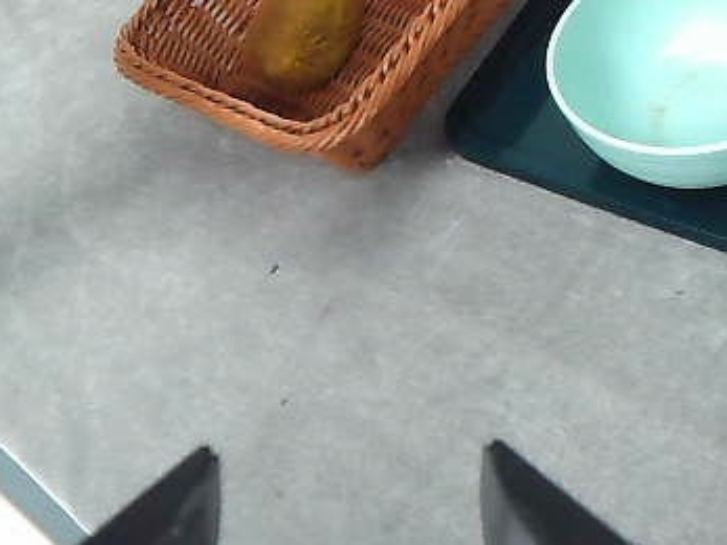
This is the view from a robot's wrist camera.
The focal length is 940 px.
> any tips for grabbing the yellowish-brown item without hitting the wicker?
Come down from above and close gently on its sides, keeping the fingers clear of the woven walls.
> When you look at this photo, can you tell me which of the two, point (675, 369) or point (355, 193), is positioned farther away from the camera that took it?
point (355, 193)
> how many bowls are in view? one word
One
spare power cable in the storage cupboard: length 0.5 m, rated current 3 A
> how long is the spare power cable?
0.5 m
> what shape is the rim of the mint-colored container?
It's round, though the frame cuts part of it off.
